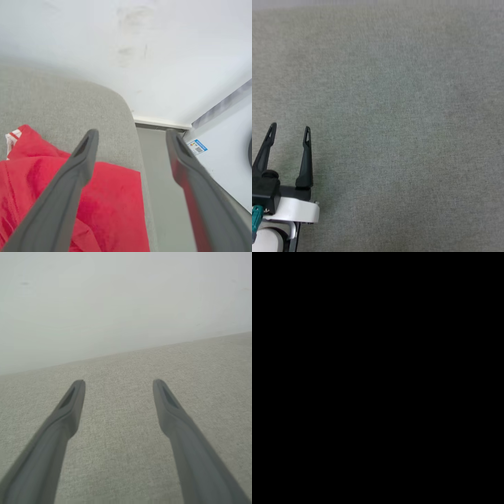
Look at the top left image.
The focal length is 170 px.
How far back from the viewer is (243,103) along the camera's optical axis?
56.8cm

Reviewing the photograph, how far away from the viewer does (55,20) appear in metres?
0.38

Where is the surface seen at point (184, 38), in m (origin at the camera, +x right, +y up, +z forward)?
(0.156, 0.234, 0.444)

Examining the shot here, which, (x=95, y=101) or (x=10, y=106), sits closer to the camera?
(x=10, y=106)

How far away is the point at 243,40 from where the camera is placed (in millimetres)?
460

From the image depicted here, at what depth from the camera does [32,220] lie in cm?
5.8

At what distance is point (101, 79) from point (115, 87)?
0.173ft

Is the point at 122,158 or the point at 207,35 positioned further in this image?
the point at 207,35

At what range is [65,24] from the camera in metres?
0.39

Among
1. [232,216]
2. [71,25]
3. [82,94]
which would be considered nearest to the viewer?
[232,216]

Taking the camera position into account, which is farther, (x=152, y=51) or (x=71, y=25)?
(x=152, y=51)

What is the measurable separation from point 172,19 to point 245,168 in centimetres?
68.6

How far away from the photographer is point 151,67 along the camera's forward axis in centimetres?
51.2

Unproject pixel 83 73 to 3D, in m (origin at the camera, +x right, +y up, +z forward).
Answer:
(-0.126, 0.154, 0.504)

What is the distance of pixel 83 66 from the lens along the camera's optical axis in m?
0.48

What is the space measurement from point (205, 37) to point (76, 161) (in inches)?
19.86

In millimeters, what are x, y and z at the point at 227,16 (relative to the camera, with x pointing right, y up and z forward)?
(251, 272, 404)

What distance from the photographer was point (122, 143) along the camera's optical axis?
328 millimetres

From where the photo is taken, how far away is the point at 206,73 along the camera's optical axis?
0.55 m

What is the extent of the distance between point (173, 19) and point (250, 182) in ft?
2.54

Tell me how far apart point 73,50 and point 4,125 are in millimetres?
279

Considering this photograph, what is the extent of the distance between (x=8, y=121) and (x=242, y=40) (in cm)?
59.1

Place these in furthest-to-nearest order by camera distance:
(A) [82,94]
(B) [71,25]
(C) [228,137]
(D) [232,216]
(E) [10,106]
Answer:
1. (C) [228,137]
2. (B) [71,25]
3. (A) [82,94]
4. (E) [10,106]
5. (D) [232,216]
